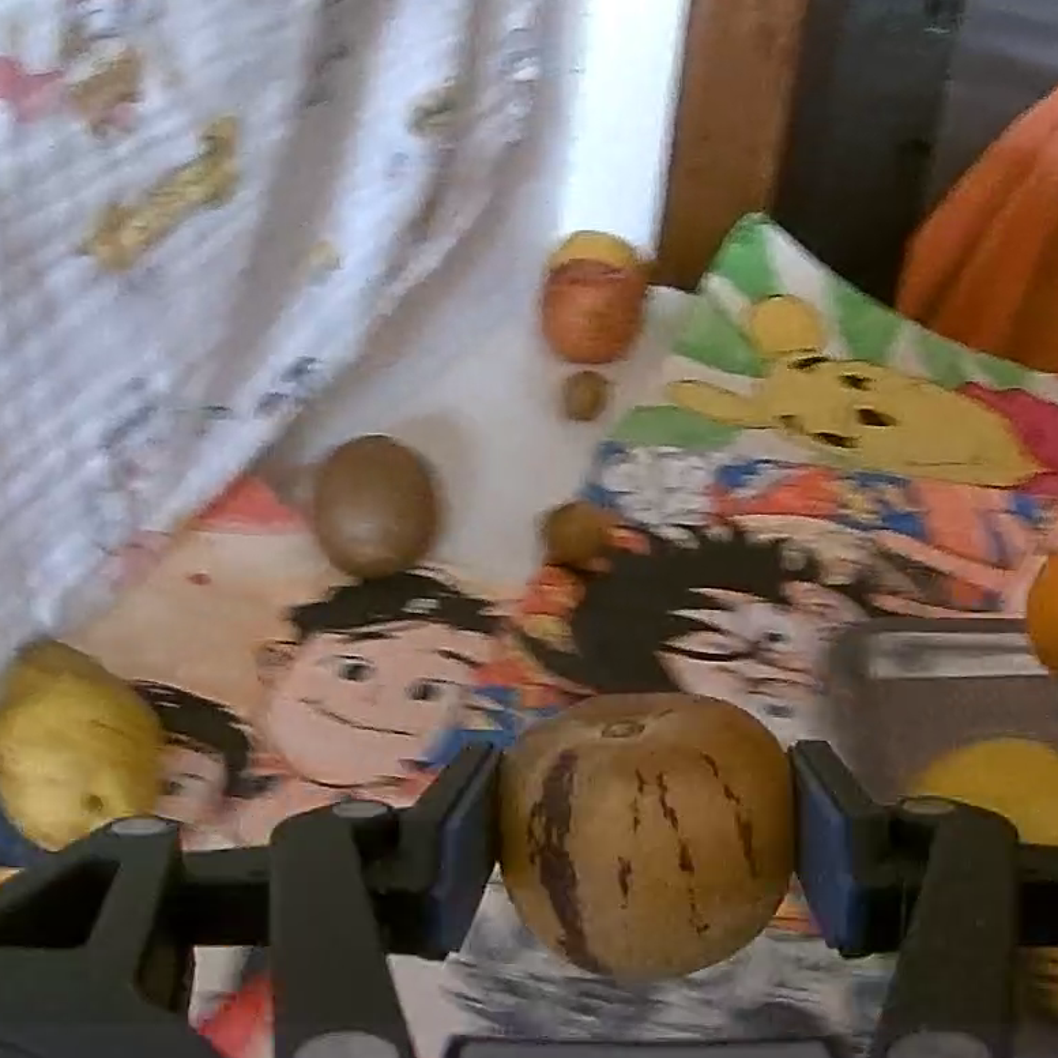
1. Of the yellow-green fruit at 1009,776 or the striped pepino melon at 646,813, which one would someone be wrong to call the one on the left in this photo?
the yellow-green fruit
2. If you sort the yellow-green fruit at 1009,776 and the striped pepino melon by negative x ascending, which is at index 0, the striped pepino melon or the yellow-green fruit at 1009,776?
the yellow-green fruit
